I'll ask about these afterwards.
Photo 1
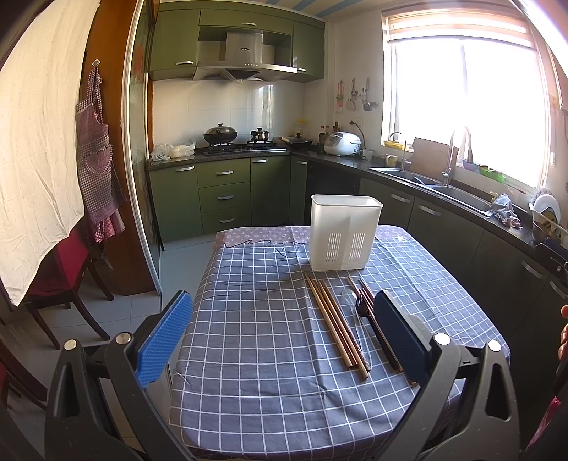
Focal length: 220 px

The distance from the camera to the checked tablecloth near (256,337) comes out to 0.3 metres.
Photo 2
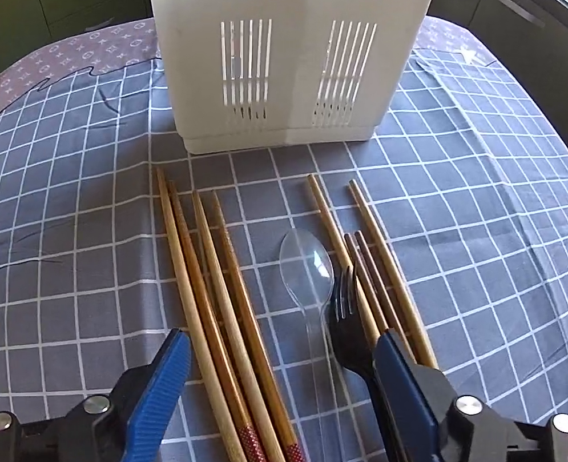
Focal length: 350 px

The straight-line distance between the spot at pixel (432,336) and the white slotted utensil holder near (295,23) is 0.2 metres.
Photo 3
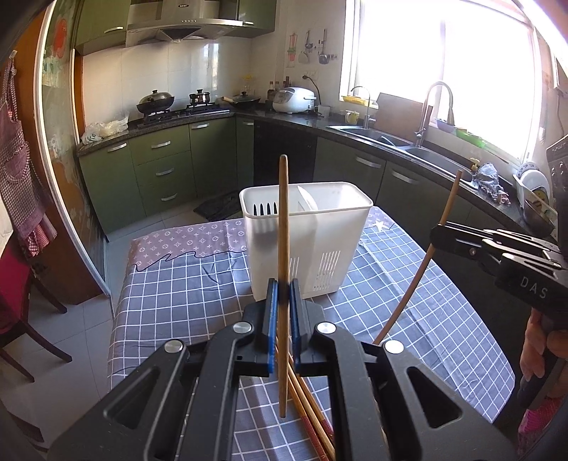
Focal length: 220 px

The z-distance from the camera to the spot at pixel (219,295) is 0.3 metres.
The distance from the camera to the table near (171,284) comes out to 0.3 metres.
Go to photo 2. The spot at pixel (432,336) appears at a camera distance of 0.2 metres.
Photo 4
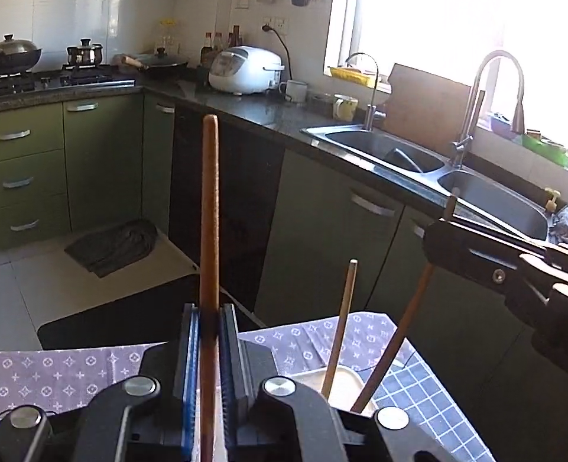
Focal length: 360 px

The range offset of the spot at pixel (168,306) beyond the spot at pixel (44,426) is 1.4 metres.
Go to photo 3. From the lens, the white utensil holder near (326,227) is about 0.2 metres away.
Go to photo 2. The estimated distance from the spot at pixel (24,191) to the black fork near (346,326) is 0.2 metres.
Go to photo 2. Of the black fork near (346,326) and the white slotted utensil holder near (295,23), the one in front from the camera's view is the white slotted utensil holder.
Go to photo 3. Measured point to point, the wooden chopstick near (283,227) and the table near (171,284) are 0.3 metres apart.
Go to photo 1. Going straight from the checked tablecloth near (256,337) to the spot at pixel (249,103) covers 2.4 metres.
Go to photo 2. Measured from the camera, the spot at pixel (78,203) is 0.2 metres away.
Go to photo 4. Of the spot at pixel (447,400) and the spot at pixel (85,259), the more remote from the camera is the spot at pixel (85,259).
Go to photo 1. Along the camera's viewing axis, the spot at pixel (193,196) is 1.7 metres out.
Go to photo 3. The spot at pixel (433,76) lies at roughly 0.9 metres from the camera.
